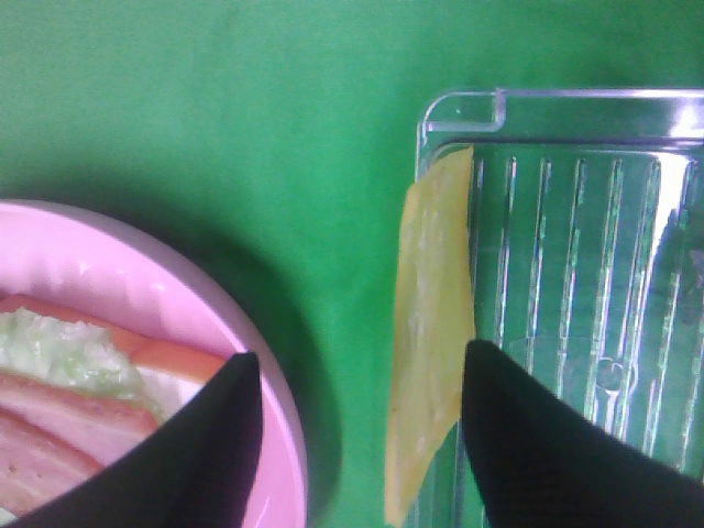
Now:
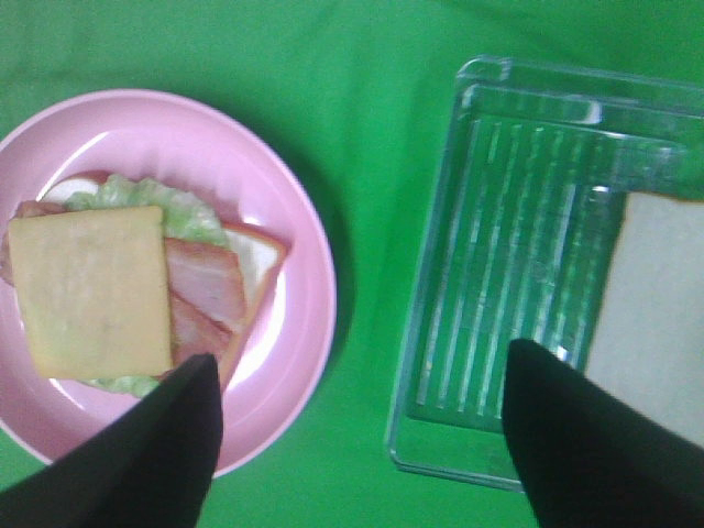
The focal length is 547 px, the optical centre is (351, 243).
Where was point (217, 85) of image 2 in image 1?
[99, 154]
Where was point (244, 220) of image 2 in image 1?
[171, 337]
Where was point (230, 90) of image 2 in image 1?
[118, 160]
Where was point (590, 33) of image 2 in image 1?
out of view
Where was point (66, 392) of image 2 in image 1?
out of view
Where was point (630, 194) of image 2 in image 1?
out of view
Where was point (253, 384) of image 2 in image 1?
out of view
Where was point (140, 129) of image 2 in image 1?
[10, 234]
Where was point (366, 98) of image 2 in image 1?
[309, 145]
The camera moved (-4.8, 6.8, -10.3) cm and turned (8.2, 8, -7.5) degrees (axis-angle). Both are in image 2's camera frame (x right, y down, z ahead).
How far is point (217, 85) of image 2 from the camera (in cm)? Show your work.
Match in image 1: (99, 154)
Lens distortion: small
Corrected for the turn = (99, 154) rotated by (-8.2, -8, 7.5) degrees = (15, 190)
Disparity in x = 15 - 217 = -202 px
Pixels from centre = 15 - 351 = -336 px
Depth = (focal length * move right - pixels from centre * move ahead) / disparity = (547 * (-4.8) - (-336) * (-10.3)) / (-202) = (-2625.6 - 3460.8) / (-202) = -6086.4 / (-202) = 30.1 cm
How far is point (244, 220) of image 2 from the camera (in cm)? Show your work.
Match in image 1: (171, 337)
Lens distortion: small
Corrected for the turn = (171, 337) rotated by (-8.2, -8, 7.5) degrees = (56, 396)
Disparity in x = 56 - 244 = -188 px
Pixels from centre = 56 - 351 = -295 px
Depth = (focal length * move right - pixels from centre * move ahead) / disparity = (547 * (-4.8) - (-295) * (-10.3)) / (-188) = (-2625.6 - 3038.5) / (-188) = -5664.1 / (-188) = 30.1 cm
